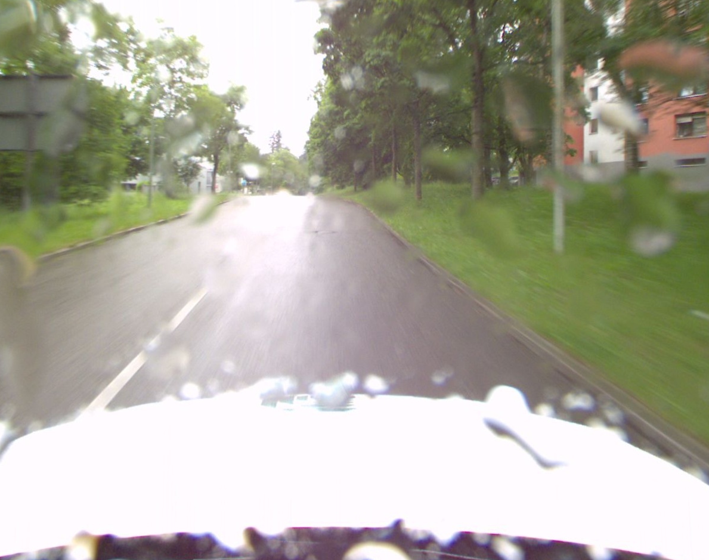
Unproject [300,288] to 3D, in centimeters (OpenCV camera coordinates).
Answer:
(-77, 10, 792)

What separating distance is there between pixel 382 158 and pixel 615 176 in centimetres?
2658

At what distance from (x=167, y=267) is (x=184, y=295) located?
246cm

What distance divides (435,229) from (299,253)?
15.6ft

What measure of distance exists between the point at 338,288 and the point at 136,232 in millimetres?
9860

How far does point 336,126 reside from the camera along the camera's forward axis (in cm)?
4110

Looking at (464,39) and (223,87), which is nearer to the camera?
(464,39)

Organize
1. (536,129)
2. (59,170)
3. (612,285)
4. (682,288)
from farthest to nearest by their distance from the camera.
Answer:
(536,129)
(59,170)
(612,285)
(682,288)

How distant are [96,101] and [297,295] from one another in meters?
17.1

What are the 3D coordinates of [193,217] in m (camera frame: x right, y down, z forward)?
(-6.24, -2.35, 21.71)

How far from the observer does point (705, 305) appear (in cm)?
605

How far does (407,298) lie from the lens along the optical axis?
7.51 m

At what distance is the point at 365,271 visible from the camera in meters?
9.48

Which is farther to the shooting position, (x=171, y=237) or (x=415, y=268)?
(x=171, y=237)

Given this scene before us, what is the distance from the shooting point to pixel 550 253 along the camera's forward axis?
29.2 ft

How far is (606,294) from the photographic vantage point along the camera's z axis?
685 cm

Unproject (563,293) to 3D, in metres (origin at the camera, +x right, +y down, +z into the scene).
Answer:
(2.38, 0.11, 7.09)

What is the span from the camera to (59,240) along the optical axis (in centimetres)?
1227

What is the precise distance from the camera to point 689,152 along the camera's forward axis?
38778mm

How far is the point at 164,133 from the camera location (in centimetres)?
3633

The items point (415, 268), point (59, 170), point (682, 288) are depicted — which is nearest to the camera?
point (682, 288)

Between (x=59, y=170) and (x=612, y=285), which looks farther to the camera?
(x=59, y=170)

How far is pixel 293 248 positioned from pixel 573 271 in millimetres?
6076
